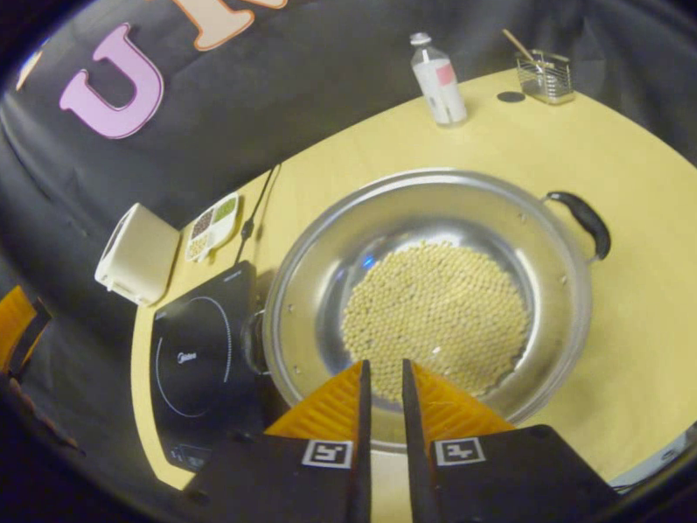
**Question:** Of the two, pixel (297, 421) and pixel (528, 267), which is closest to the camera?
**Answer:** pixel (297, 421)

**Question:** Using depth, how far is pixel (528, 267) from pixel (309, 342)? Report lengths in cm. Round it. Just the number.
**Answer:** 23

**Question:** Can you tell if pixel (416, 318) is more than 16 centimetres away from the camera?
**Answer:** yes

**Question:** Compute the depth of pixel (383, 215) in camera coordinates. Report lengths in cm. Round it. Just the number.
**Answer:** 29

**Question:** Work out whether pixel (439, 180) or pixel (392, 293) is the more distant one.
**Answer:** pixel (392, 293)

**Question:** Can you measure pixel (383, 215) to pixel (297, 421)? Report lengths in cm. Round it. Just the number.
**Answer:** 24

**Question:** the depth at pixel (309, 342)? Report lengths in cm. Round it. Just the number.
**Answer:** 27

